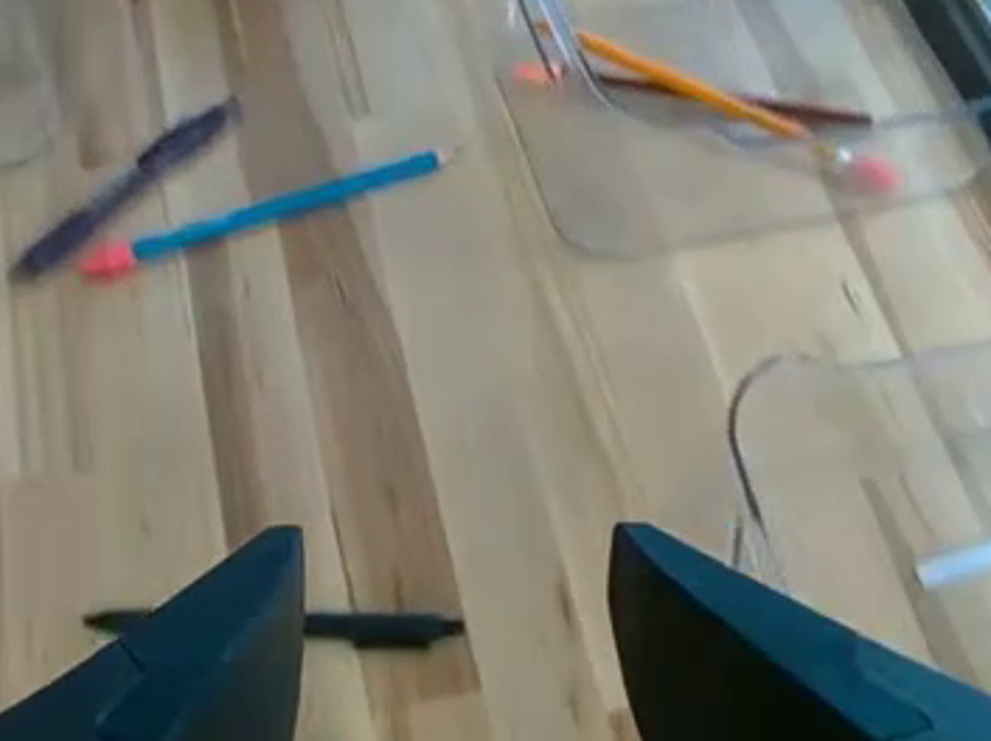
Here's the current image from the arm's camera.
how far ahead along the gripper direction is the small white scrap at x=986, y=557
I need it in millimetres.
232
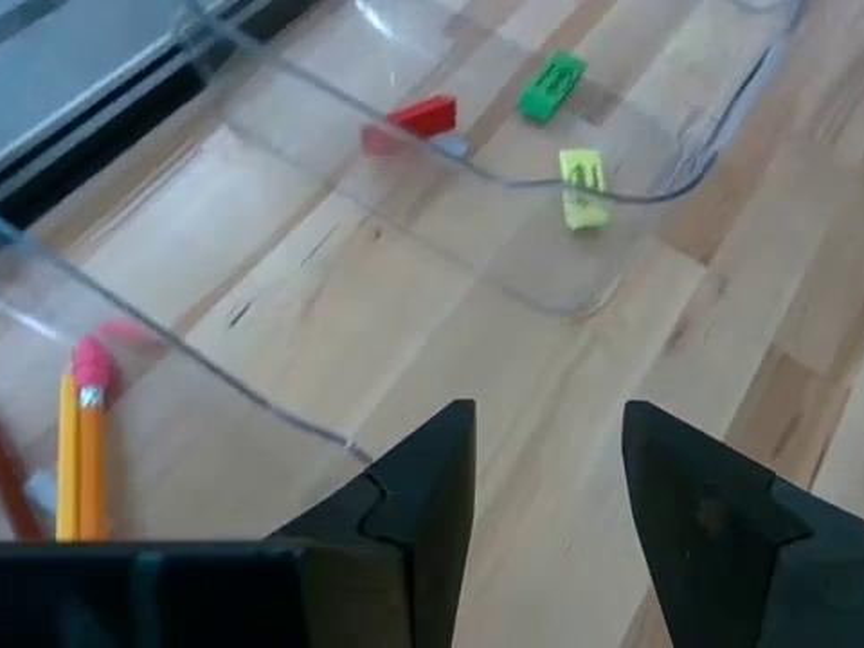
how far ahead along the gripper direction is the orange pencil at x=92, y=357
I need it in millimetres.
122
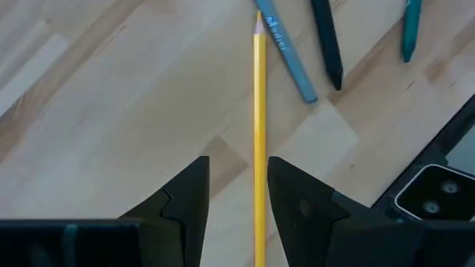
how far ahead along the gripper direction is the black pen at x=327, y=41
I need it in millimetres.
80
